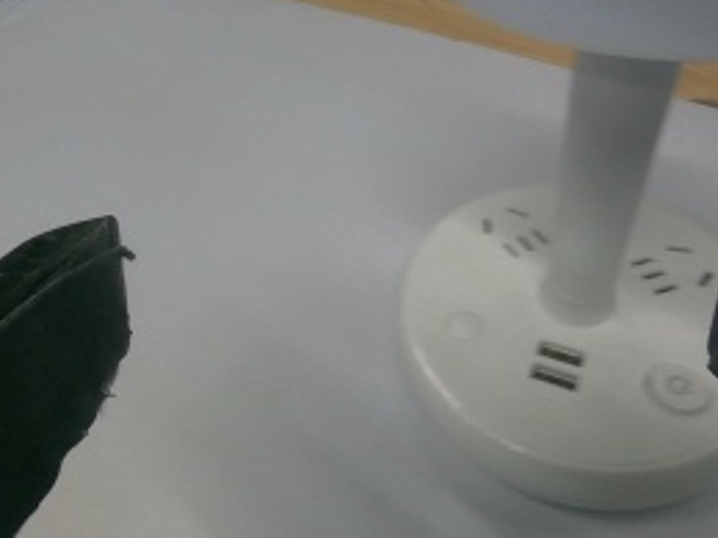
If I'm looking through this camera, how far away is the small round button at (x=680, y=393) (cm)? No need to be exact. Depth: 17 centimetres.
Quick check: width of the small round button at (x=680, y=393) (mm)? I'd estimate 17 millimetres.
